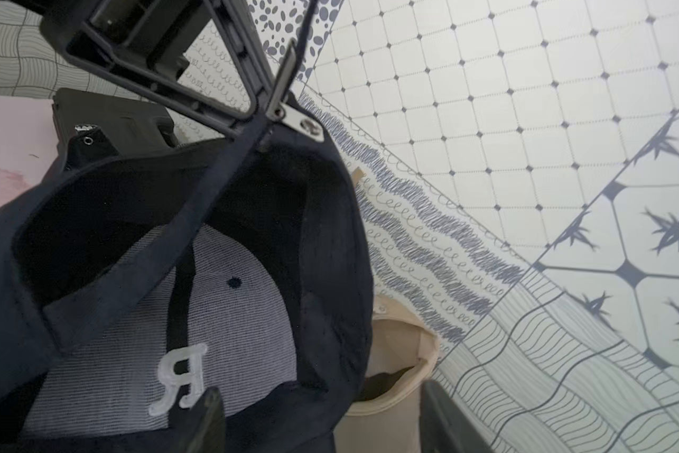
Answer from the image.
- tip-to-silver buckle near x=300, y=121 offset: Left 0.7 centimeters, up 5.7 centimeters and forward 5.5 centimeters
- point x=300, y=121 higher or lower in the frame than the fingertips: Higher
